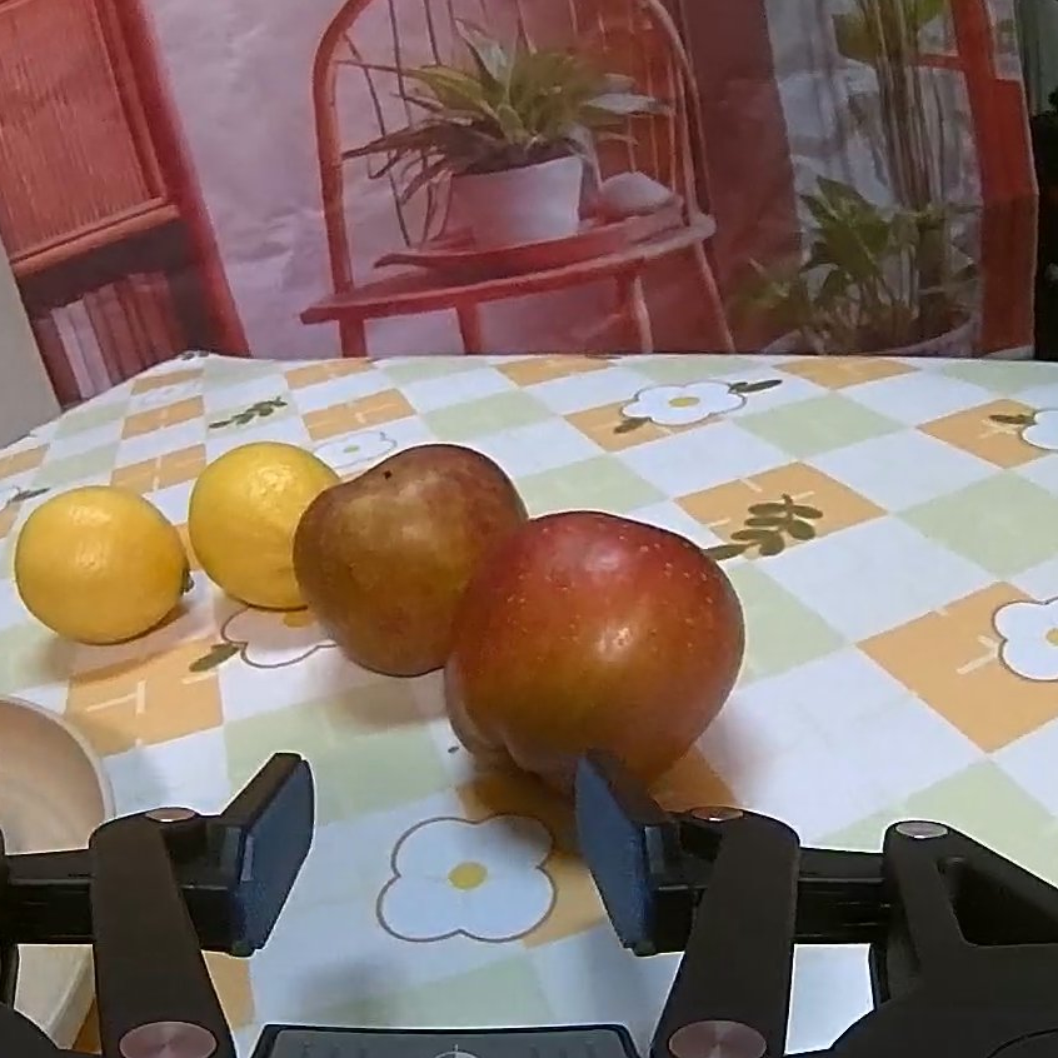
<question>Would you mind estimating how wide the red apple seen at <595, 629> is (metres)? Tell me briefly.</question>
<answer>Edge to edge, the red apple seen at <595, 629> spans 0.060 metres.</answer>
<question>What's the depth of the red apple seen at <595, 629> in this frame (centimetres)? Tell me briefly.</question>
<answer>Looking through the camera, the red apple seen at <595, 629> is about 17.7 centimetres away.</answer>
